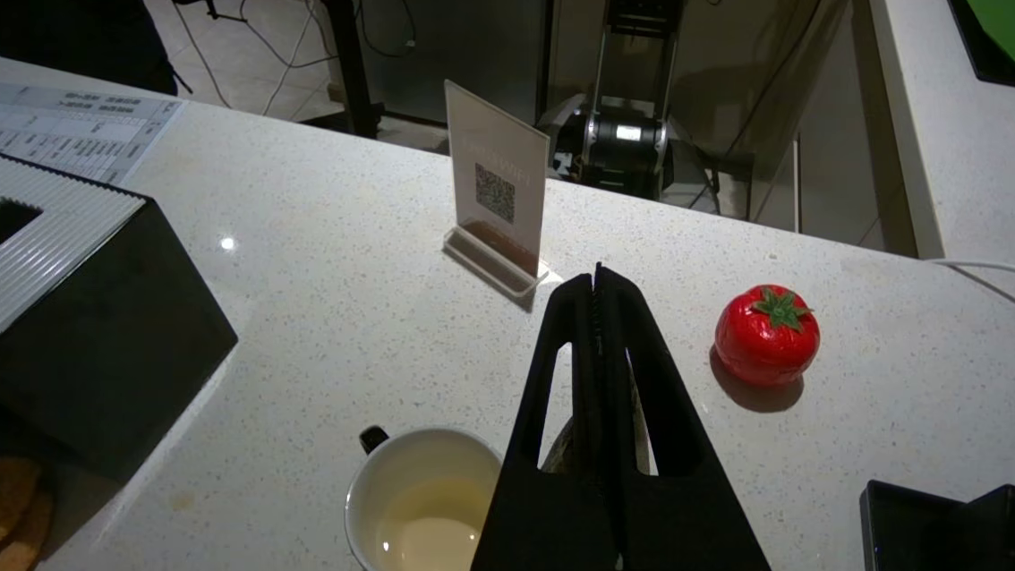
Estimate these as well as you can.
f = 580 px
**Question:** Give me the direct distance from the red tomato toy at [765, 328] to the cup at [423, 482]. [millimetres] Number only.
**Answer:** 271

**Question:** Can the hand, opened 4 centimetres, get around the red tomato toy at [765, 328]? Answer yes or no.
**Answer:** No.

